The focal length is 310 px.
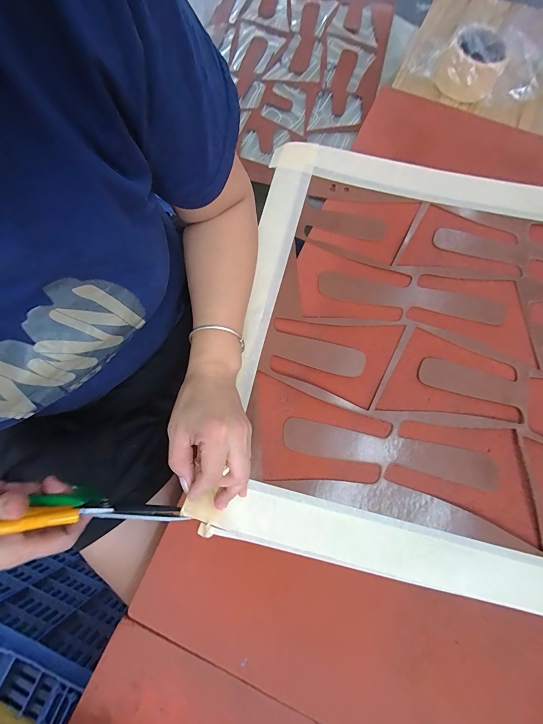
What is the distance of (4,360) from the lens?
22.2cm

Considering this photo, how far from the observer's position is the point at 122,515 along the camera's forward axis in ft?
0.88

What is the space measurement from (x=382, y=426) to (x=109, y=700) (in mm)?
360

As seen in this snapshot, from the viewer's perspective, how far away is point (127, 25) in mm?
152

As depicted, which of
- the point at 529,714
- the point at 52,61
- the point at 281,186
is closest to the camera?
the point at 52,61

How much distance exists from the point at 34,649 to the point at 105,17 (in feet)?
2.71

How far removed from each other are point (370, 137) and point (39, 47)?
1.940ft

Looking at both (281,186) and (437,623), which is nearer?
(437,623)

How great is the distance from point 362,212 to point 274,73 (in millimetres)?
510

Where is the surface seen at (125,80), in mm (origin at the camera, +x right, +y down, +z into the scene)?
(-77, -149, 163)

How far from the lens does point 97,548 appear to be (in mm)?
392

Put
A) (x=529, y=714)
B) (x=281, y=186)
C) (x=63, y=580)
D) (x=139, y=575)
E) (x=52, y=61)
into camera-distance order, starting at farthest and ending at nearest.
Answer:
1. (x=63, y=580)
2. (x=281, y=186)
3. (x=139, y=575)
4. (x=529, y=714)
5. (x=52, y=61)

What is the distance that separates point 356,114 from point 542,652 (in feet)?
2.88

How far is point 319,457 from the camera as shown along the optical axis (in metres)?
0.34

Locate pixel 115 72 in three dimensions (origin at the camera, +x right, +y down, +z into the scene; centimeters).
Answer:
(-8.0, -14.8, 15.7)

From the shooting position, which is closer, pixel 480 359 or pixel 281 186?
pixel 480 359

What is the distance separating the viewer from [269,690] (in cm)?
27.6

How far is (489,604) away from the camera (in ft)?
0.96

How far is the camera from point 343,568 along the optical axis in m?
0.30

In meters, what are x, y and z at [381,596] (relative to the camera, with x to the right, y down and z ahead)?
(0.106, 0.226, 0.296)

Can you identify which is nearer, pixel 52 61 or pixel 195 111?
pixel 52 61

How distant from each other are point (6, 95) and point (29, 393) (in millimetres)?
197

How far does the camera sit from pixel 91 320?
0.827 feet
